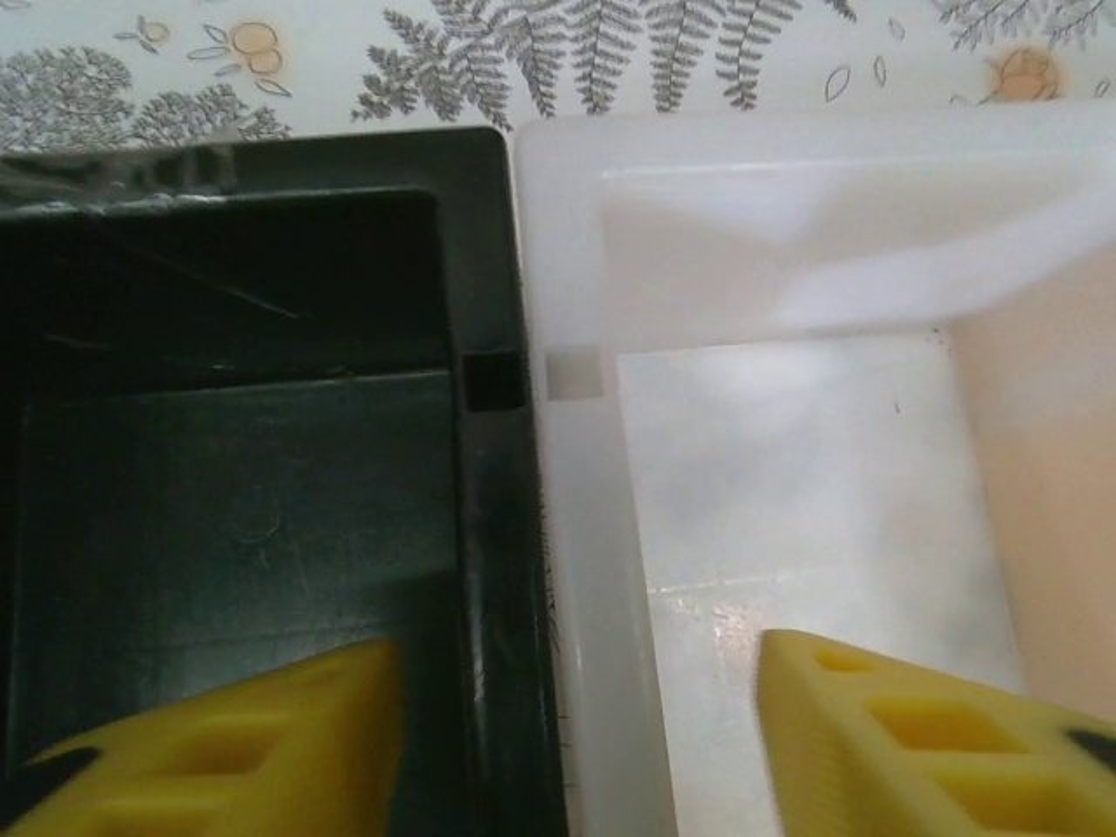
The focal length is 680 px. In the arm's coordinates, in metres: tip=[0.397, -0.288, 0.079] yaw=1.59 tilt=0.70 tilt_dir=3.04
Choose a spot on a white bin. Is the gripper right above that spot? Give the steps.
White bin: at (802, 473)
Going straight down, the gripper lands at: (551, 639)
Error right in the picture ≈ 0.060 m
Error up in the picture ≈ 0.036 m
Picture right, in the arm's axes = (cos(yaw), sin(yaw)) = (cos(1.59), sin(1.59)) = (-0.019, 1.000)
Picture up, in the arm's axes = (-sin(yaw), cos(yaw)) = (-1.000, -0.019)
Move = error right · picture right + error up · picture up = 0.060 · (-0.019, 1.000) + 0.036 · (-1.000, -0.019) = (-0.037, 0.059) m
Goal = tip + move = (0.397, -0.288) + (-0.037, 0.059) = (0.360, -0.229) m
Length of the move = √((-0.037)² + 0.059²) = 0.070 m
Lined up (within 0.02 m)? 0.070 ≥ 0.02, so no
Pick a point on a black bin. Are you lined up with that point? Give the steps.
Black bin: at (229, 454)
Going straight down, the gripper lands at: (551, 639)
Error right in the picture ≈ -0.071 m
Error up in the picture ≈ 0.041 m
Picture right, in the arm's axes = (cos(yaw), sin(yaw)) = (cos(1.59), sin(1.59)) = (-0.019, 1.000)
Picture up, in the arm's axes = (-sin(yaw), cos(yaw)) = (-1.000, -0.019)
Move = error right · picture right + error up · picture up = -0.071 · (-0.019, 1.000) + 0.041 · (-1.000, -0.019) = (-0.040, -0.072) m
Goal = tip + move = (0.397, -0.288) + (-0.040, -0.072) = (0.357, -0.360) m
Length of the move = √((-0.040)² + (-0.072)²) = 0.082 m
Lined up (within 0.02 m)? 0.082 ≥ 0.02, so no
